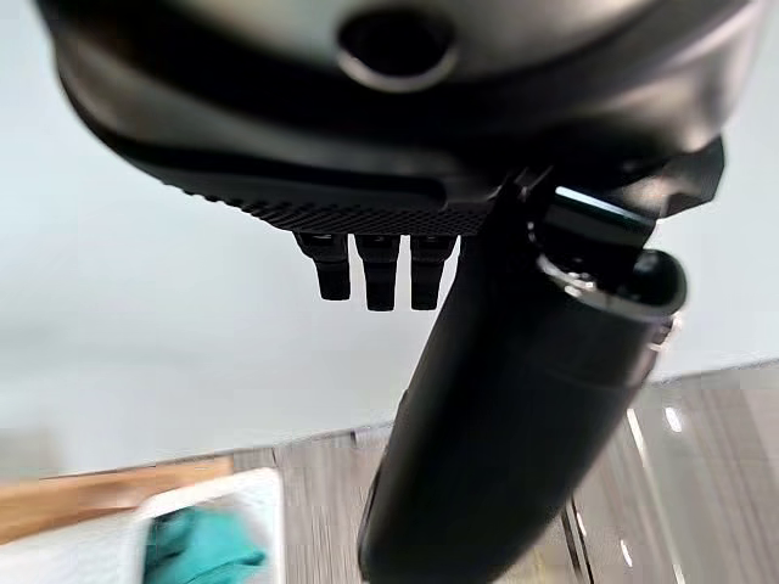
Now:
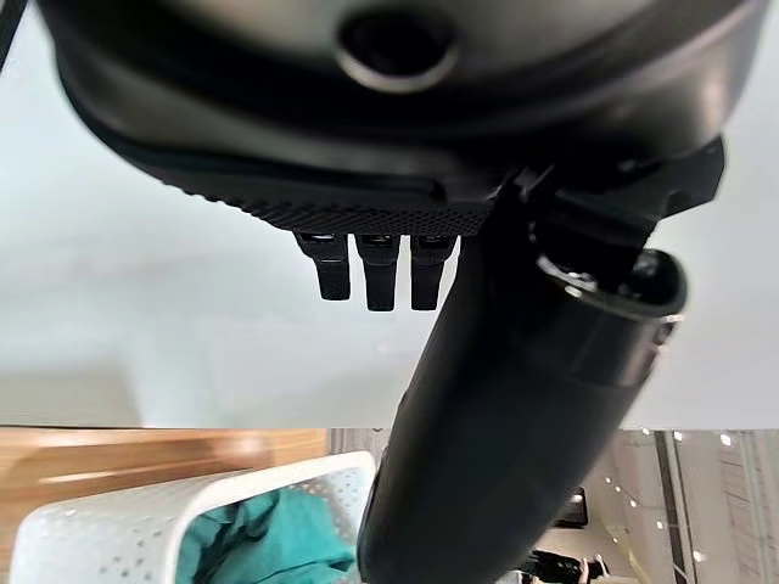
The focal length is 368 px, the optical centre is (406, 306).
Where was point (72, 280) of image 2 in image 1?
out of view
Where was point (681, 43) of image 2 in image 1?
on the gripper
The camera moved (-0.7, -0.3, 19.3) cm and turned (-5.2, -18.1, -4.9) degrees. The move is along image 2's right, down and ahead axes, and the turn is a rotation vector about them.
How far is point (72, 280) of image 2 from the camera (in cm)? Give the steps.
Match in image 1: out of view, so can't triangulate
Depth: about 42.2 cm
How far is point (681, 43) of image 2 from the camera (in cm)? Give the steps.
Match in image 1: it moves with the camera, so can't triangulate
Depth: about 4.5 cm
